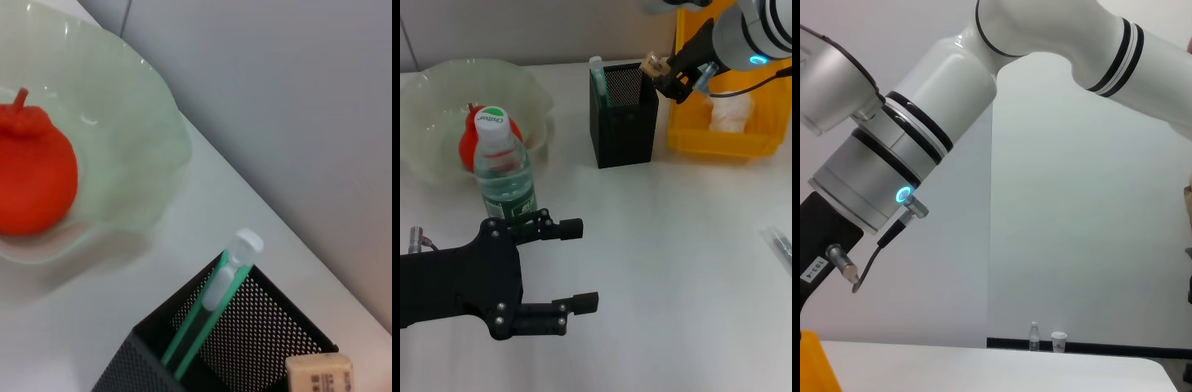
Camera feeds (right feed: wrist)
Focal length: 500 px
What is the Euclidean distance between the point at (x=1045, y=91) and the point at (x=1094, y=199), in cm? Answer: 62.1cm.
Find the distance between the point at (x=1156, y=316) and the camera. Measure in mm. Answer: 2714mm.
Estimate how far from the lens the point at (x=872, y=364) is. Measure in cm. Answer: 70.3cm.
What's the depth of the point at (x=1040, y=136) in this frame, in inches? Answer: 102.4in.
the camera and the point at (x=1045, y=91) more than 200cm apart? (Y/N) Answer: Y.
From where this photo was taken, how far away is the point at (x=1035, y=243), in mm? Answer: 2684mm.
